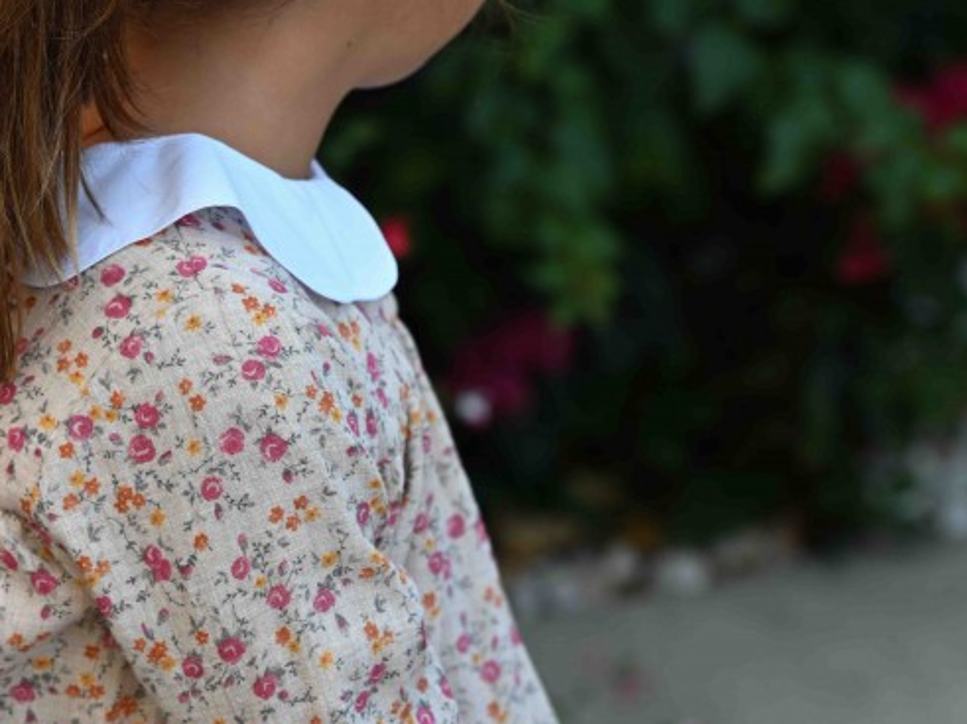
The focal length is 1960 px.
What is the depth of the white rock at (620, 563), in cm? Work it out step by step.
Endpoints: (620, 542), (620, 590)
Actual size ≈ 7.8 cm
Size in the image = 590 − 542 = 48 px
Depth = focal length × actual size ÷ size in the image = 1960 × 7.8 ÷ 48 = 318.5 cm
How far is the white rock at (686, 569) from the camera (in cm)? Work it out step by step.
Endpoints: (653, 572), (711, 572)
Actual size ≈ 9.3 cm
Size in the image = 711 − 653 = 58 px
Depth = focal length × actual size ÷ size in the image = 1960 × 9.3 ÷ 58 = 314.3 cm
